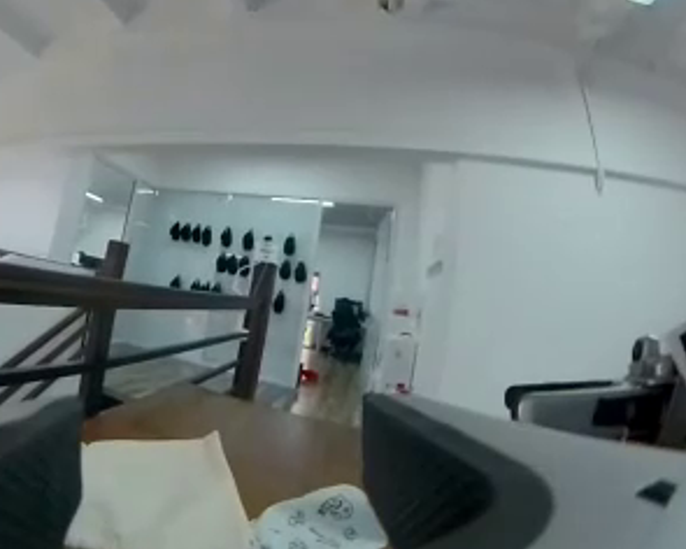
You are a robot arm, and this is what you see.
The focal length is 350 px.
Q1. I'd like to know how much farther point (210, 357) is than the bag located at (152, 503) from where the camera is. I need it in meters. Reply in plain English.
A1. Relative to the bag located at (152, 503), point (210, 357) is further back by 3.83 m.

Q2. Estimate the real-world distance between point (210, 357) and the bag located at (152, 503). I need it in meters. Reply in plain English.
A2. The vector from point (210, 357) to the bag located at (152, 503) has a length of 4.15 m.

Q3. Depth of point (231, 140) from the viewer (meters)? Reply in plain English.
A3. The camera depth at point (231, 140) is 2.46 m.

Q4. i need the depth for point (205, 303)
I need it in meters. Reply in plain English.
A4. In camera coordinates, point (205, 303) has a depth of 1.41 m.

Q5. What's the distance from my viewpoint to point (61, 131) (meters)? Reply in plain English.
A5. The distance between the lens and point (61, 131) is 2.61 m.

